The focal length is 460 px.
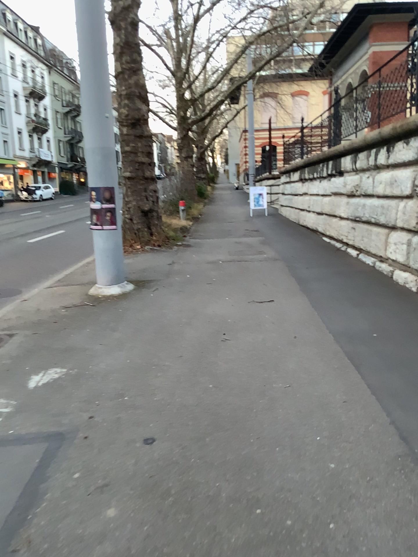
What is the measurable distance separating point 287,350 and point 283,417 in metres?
1.12

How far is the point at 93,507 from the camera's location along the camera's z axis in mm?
2250

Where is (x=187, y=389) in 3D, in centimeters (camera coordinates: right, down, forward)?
(-16, 87, 343)

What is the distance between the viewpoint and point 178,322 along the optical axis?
490cm

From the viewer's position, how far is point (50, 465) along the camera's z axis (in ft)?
8.55

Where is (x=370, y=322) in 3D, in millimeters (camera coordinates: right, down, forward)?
(1606, 492, 4559)

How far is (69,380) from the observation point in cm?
369

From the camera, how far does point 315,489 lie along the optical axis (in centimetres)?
227

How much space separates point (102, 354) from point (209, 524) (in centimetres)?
234

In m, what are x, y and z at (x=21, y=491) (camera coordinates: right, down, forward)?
(-0.97, 1.14, 2.40)

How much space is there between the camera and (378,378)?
11.1 feet

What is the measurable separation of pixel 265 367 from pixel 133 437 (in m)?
1.31

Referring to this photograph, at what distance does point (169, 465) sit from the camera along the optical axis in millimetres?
2533

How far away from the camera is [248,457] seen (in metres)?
2.56

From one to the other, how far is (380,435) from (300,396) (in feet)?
2.14

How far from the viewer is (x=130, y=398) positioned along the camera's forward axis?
11.0ft

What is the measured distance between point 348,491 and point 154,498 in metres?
0.95
